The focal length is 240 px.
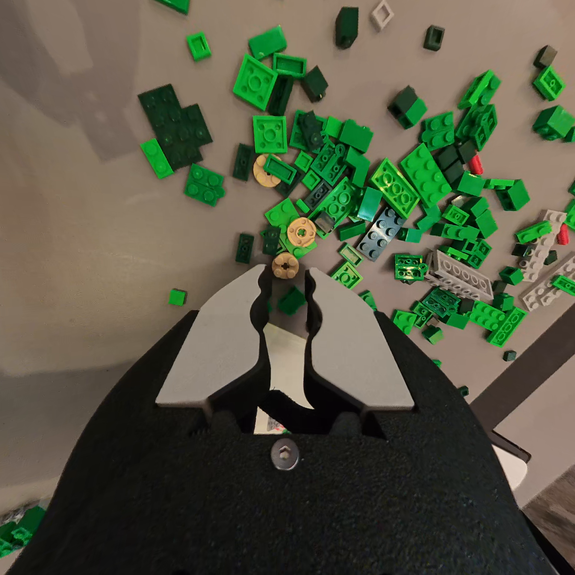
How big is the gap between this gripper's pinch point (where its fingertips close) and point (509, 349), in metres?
0.197

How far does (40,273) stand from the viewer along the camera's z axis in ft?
0.420

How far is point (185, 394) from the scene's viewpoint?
0.064 meters

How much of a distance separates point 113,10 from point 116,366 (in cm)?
17.6

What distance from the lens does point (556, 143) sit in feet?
0.481

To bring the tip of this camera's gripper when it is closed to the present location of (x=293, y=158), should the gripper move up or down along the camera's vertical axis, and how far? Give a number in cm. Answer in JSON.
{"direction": "up", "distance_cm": 5.9}

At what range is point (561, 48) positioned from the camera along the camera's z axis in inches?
5.13

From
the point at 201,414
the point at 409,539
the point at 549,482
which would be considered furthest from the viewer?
the point at 549,482

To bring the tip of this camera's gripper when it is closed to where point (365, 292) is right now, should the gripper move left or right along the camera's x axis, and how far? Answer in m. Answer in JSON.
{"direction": "right", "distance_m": 0.051}

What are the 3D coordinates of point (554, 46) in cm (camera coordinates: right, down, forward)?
(14.3, -12.9, 12.9)

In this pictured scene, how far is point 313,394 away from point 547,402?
11.34 inches

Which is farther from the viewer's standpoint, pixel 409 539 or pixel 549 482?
pixel 549 482

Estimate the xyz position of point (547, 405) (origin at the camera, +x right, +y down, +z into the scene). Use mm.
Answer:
(243, 111, 226)

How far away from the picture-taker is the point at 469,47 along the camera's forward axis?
12.4 cm

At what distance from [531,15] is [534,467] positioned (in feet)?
1.245

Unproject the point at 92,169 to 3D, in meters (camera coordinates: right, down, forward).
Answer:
(-0.095, -0.057, 0.117)

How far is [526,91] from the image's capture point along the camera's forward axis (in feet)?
0.441

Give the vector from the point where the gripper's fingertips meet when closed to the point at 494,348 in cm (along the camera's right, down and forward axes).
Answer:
(16.6, 5.8, 5.0)

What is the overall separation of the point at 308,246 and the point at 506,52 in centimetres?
14.5

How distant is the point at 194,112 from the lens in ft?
0.367

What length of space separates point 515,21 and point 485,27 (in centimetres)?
1.7

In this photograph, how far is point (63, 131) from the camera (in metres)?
0.111

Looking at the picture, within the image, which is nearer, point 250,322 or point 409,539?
point 409,539

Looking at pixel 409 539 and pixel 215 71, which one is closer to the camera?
pixel 409 539

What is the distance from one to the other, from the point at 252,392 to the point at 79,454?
0.040 m

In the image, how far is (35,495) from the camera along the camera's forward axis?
17.2 centimetres

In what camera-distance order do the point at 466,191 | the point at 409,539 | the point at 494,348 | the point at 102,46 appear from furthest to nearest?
the point at 494,348 > the point at 466,191 > the point at 102,46 > the point at 409,539
